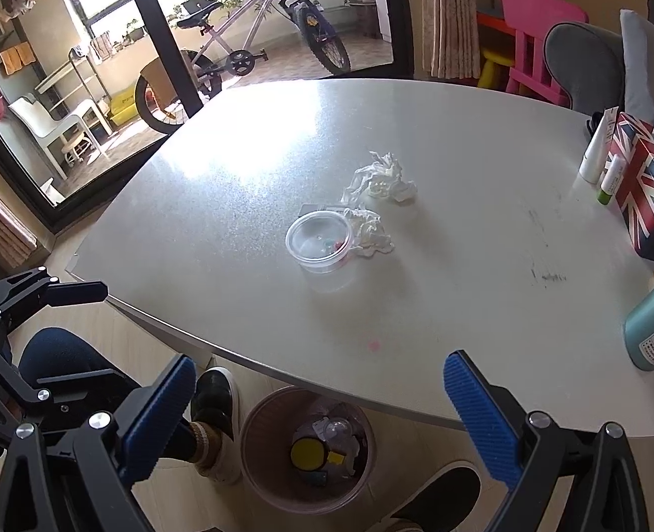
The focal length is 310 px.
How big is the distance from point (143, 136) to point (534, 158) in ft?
7.302

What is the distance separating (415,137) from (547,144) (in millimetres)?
202

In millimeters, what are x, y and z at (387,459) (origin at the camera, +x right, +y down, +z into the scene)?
(128, 398, 538)

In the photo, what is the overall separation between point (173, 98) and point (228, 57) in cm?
36.4

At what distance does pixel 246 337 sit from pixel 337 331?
0.259 ft

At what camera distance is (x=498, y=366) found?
0.653ft

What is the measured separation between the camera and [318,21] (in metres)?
1.304

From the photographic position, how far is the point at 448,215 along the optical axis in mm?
290

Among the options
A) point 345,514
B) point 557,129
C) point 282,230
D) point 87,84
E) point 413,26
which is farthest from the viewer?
point 87,84

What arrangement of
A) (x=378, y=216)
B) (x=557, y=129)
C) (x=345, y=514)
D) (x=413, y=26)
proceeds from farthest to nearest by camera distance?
(x=413, y=26)
(x=345, y=514)
(x=557, y=129)
(x=378, y=216)

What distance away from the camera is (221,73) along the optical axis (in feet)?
4.403

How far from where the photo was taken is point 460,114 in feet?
1.303

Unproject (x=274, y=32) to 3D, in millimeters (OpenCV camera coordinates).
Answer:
(-453, -2102, 2157)

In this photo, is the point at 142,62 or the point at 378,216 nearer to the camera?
the point at 378,216

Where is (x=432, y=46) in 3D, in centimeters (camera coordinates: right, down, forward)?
(49.5, -101.2, 109.9)

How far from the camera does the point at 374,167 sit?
0.996 ft

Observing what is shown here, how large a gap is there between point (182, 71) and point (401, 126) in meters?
1.191

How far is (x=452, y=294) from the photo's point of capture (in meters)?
0.241

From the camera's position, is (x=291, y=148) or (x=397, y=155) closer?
(x=397, y=155)

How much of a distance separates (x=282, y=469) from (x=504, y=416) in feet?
1.925

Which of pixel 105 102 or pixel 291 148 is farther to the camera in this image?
pixel 105 102

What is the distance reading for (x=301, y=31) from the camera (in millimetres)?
1300

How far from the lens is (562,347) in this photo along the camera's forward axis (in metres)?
0.192
